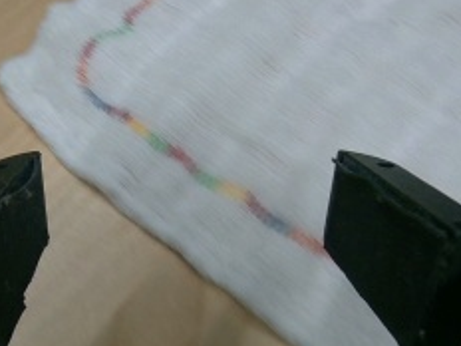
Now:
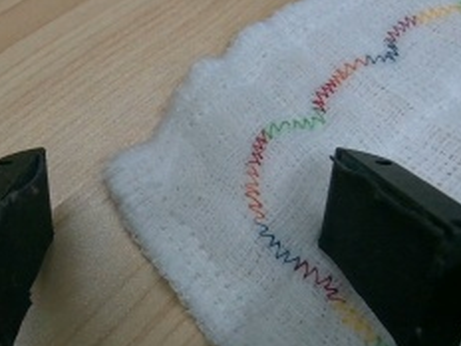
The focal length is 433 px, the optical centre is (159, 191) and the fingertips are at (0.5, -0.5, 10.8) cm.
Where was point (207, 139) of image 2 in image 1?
[56, 47]
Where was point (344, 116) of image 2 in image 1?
[144, 25]
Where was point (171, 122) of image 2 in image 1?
[35, 42]
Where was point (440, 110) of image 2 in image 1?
[205, 15]
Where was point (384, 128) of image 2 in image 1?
[169, 28]
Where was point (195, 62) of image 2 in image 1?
[52, 7]
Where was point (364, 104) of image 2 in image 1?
[158, 16]
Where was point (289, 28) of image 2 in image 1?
out of view
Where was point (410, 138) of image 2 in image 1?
[185, 32]
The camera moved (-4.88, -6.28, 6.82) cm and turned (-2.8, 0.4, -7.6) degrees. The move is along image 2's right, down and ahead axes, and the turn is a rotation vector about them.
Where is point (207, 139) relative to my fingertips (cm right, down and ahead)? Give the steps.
Match in image 1: (56, 47)
Lens distortion: small
Corrected for the turn = (56, 47) rotated by (2.8, -0.4, 7.6) degrees = (73, 10)
Disparity in x = 73 - 207 = -134 px
Pixels from centre = 73 - 159 = -86 px
Depth = (focal length · move right - pixels from centre · move ahead) / disparity = (433 · (-4.88) - (-86) · 6.82) / (-134) = (-2113.04 - (-586.52)) / (-134) = -1526.52 / (-134) = 11.4 cm
Right of the camera = (x - centre x) · depth / focal length = (207 - 159) · 11.4 / 433 = 1.3 cm
Down from the camera = (y - centre y) · depth / focal length = (139 - 191) · 11.4 / 433 = -1.4 cm
Offset = (right, down, depth) - fingertips = (1.3, -1.4, 11.4) - (0.5, -0.5, 10.8) = (0.8, -0.9, 0.6) cm
Between the fingers? maybe
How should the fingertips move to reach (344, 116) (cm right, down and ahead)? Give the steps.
Match in image 1: (144, 25)
Lens distortion: small
Corrected for the turn = (144, 25) rotated by (2.8, -0.4, 7.6) degrees = (165, 0)
Disparity in x = 165 - 344 = -179 px
Pixels from centre = 165 - 159 = 6 px
Depth = (focal length · move right - pixels from centre · move ahead) / disparity = (433 · (-4.88) - 6 · 6.82) / (-179) = (-2113.04 - 40.92) / (-179) = -2153.96 / (-179) = 12.0 cm
Right of the camera = (x - centre x) · depth / focal length = (344 - 159) · 12.0 / 433 = 5.1 cm
Down from the camera = (y - centre y) · depth / focal length = (116 - 191) · 12.0 / 433 = -2.1 cm
Offset = (right, down, depth) - fingertips = (5.1, -2.1, 12.0) - (0.5, -0.5, 10.8) = (4.6, -1.6, 1.2) cm
Between the fingers? no
